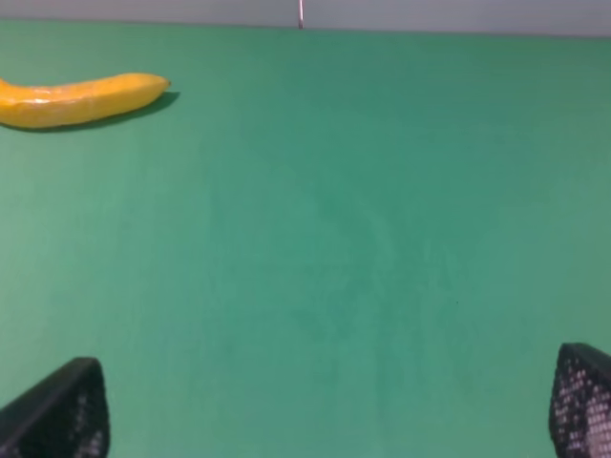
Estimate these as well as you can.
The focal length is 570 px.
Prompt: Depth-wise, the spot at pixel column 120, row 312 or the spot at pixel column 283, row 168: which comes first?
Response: the spot at pixel column 120, row 312

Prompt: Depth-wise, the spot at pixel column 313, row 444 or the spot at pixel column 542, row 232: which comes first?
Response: the spot at pixel column 313, row 444

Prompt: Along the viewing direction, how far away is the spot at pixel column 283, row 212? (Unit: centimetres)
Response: about 47.6 cm

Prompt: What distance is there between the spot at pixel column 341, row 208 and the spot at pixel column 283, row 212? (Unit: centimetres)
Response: about 4.9 cm

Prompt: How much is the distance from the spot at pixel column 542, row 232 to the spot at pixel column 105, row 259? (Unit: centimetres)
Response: about 34.2 cm

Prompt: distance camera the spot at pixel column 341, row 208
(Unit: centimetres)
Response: about 47.7 cm

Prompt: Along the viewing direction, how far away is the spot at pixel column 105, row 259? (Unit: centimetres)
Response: about 44.7 cm

